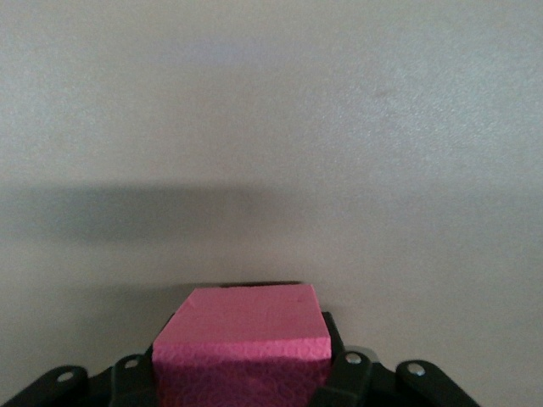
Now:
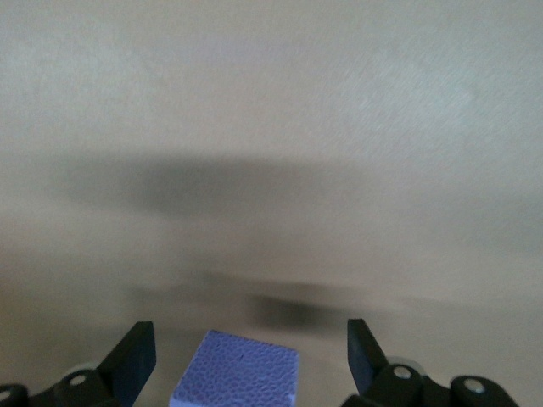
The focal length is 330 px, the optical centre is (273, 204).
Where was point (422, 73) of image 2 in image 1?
out of view
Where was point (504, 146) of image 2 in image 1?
out of view
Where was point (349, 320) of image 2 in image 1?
on the gripper
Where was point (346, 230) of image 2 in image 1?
out of view
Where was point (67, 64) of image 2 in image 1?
out of view
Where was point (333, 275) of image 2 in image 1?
out of view
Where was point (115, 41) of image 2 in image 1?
out of view
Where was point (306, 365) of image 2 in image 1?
out of view
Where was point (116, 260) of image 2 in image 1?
out of view
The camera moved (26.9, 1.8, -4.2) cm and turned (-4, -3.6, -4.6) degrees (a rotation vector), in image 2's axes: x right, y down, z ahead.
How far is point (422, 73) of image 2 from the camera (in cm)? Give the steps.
Match in image 1: out of view, so can't triangulate
Estimated depth ~ 16.4 cm
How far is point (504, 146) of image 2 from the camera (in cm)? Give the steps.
Match in image 1: out of view, so can't triangulate
Estimated depth ~ 16.6 cm
